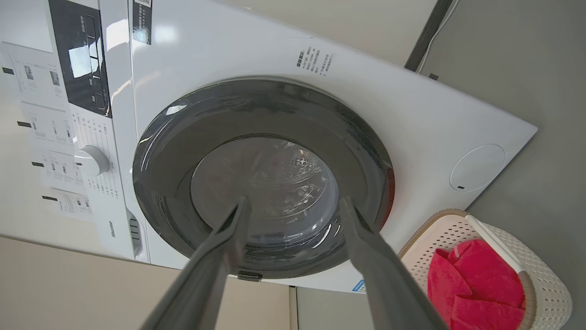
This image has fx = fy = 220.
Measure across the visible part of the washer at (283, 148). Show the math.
Physical size ~ 78.6 cm
Endpoints: (71, 114), (490, 182)
Size in pixels = sqrt((490 - 71)**2 + (182 - 114)**2) = 424 px
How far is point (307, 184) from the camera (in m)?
0.474
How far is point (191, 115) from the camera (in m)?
0.315
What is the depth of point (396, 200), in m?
0.458
